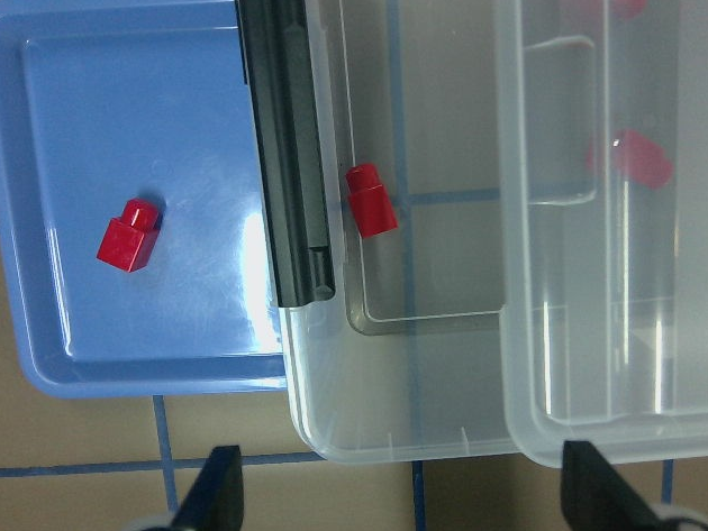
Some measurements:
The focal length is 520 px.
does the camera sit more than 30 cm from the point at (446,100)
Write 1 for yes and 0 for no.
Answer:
1
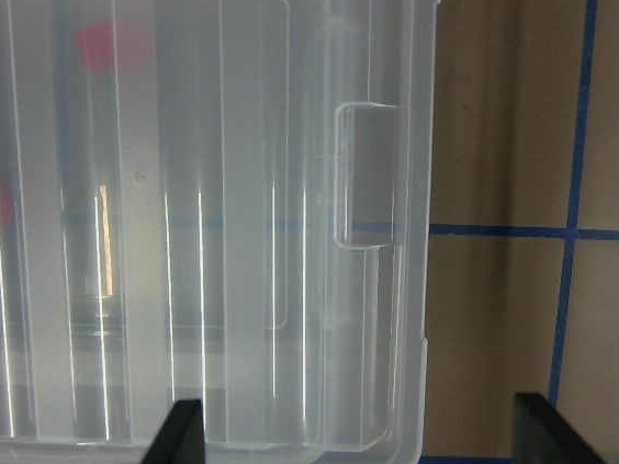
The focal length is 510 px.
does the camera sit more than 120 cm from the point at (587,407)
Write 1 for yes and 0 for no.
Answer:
0
